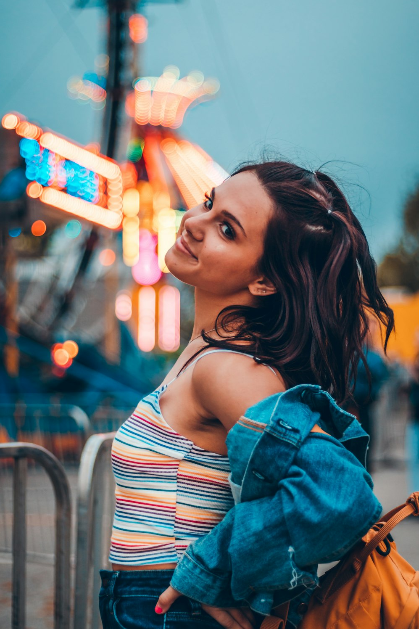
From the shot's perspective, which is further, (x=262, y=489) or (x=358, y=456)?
(x=358, y=456)

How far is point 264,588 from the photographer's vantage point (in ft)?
3.48

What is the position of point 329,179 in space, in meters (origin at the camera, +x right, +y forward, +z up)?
(0.31, 1.48, 0.35)

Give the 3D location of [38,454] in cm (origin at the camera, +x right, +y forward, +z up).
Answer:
(-68, 224, -55)

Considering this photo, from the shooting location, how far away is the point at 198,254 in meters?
1.38

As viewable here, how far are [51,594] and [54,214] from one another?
7802 millimetres

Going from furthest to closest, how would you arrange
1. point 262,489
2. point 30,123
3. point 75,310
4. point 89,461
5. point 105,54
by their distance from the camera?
point 75,310, point 105,54, point 30,123, point 89,461, point 262,489

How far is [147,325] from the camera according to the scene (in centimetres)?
1839

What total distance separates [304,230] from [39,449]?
1474mm

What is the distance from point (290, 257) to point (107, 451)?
1.73m

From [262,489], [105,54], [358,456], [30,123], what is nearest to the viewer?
[262,489]

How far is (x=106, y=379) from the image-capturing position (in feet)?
36.5

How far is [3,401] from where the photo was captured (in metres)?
9.23

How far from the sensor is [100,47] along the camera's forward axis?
13.5 meters

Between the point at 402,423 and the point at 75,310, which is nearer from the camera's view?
the point at 402,423

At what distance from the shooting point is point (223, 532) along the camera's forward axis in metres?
1.13

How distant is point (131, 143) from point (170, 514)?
1951 centimetres

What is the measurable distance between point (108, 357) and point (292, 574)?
41.9ft

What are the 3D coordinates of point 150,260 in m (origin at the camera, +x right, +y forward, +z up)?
(-1.84, 17.77, 1.71)

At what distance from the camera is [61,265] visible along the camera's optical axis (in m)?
15.0

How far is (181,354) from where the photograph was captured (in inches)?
58.4

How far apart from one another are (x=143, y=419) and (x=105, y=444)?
1400mm

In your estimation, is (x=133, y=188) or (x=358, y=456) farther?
(x=133, y=188)
